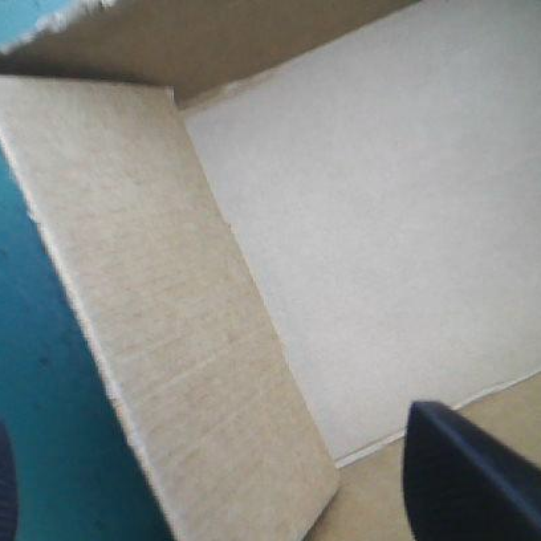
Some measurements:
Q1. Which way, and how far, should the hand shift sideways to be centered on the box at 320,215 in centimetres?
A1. About 5.4cm right.

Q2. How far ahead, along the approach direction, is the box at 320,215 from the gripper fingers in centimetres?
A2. 19.0cm forward.

